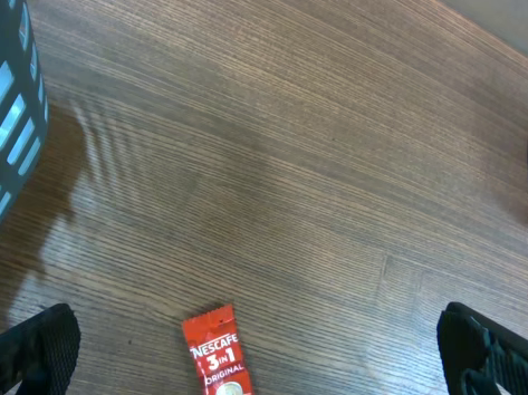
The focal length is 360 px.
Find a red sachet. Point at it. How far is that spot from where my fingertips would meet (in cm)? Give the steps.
Where the fingertips would meet: at (256, 323), depth ≈ 9.5 cm
Red sachet: at (210, 328), depth ≈ 23.4 cm
Forward = object depth − fingertip depth = 23.4 − 9.5 = 13.9 cm
Right of the fingertips ≈ -3.1 cm
Down from the fingertips ≈ 5.3 cm
Distance = √(forward² + right² + down²) = √(13.9² + (-3.1)² + 5.3²) = 15.2 cm
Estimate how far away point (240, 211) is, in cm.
26.4
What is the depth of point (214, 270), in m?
0.249
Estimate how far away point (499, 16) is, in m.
0.378
